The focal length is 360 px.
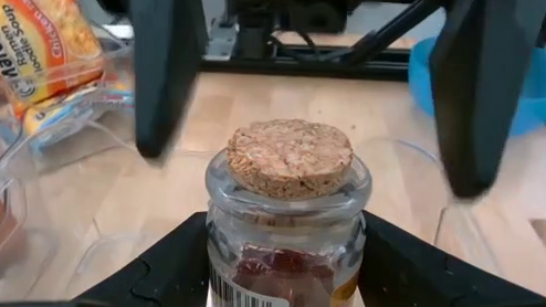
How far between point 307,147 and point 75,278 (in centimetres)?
24.9

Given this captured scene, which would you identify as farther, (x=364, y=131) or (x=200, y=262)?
(x=364, y=131)

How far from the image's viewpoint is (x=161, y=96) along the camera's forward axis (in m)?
0.08

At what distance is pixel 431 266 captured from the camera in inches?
2.81

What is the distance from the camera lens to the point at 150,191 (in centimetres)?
32.7

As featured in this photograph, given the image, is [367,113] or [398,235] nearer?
[398,235]

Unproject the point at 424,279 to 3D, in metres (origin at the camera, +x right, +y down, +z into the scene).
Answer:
(0.028, 0.023, 0.068)

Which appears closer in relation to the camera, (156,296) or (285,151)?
(156,296)

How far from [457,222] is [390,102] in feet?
0.66

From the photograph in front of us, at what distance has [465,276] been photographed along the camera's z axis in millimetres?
68

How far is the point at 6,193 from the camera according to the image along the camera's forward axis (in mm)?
195

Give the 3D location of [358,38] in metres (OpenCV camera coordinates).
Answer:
(0.142, -0.194, 0.616)

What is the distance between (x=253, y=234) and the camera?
0.249ft

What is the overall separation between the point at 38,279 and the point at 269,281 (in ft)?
0.83

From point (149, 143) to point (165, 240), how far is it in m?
0.02

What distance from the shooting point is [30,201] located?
216mm

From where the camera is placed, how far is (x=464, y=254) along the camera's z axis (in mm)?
289

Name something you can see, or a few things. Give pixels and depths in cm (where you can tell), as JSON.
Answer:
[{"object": "cork lid", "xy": [290, 157], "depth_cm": 7.7}, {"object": "small glass jar", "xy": [287, 256]}]
